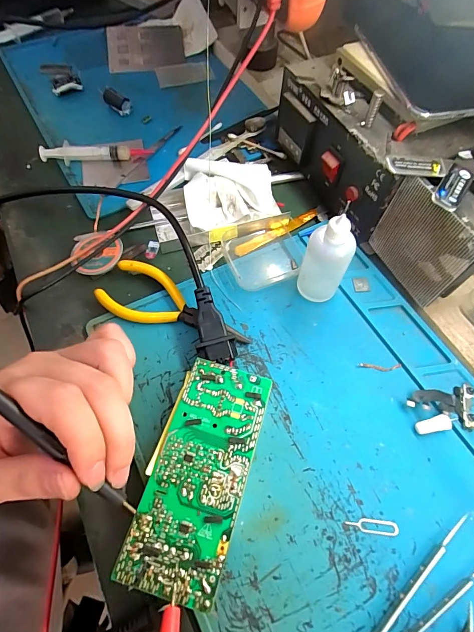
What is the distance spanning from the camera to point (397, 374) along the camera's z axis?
268 millimetres

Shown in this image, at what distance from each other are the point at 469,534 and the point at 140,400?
0.24m

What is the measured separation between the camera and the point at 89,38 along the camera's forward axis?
0.48 metres

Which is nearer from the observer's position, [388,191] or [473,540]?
[473,540]

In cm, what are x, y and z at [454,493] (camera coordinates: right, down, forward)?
(14.5, 11.9, 22.9)

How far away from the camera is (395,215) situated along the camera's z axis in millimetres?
281

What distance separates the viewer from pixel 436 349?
0.28 meters

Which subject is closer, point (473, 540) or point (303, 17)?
point (473, 540)

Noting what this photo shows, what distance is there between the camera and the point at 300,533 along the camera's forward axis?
0.714ft

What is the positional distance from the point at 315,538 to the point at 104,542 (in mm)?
132

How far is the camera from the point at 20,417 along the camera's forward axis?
6.41 inches

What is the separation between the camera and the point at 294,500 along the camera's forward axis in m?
0.23

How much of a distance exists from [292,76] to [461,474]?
34.9cm

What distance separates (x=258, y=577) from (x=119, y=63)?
57.6cm

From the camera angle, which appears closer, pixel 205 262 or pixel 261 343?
pixel 261 343

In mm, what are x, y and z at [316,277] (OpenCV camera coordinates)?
(63, -30, 275)

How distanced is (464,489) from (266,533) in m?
0.14

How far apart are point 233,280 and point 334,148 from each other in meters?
0.14

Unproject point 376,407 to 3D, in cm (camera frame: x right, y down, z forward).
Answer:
(10.4, 6.8, 25.7)

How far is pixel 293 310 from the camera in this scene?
297mm

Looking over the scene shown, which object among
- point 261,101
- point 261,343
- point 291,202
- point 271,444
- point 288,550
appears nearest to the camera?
point 288,550

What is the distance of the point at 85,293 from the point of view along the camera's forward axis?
0.30 m

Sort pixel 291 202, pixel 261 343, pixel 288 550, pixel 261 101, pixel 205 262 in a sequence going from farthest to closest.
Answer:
1. pixel 261 101
2. pixel 291 202
3. pixel 205 262
4. pixel 261 343
5. pixel 288 550
